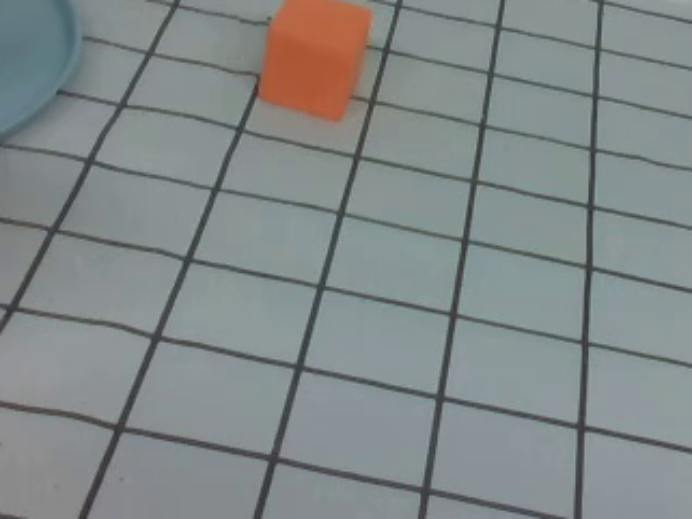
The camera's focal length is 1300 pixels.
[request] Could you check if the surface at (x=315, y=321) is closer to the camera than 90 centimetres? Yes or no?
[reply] Yes
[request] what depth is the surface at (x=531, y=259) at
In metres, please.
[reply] Roughly 0.487 metres
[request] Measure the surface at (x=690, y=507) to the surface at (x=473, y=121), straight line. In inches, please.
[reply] Roughly 7.8 inches
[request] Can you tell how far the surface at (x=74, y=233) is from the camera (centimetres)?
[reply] Roughly 45.7 centimetres
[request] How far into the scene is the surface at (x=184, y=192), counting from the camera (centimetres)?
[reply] Roughly 48.2 centimetres
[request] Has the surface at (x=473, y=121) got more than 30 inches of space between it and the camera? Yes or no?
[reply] No
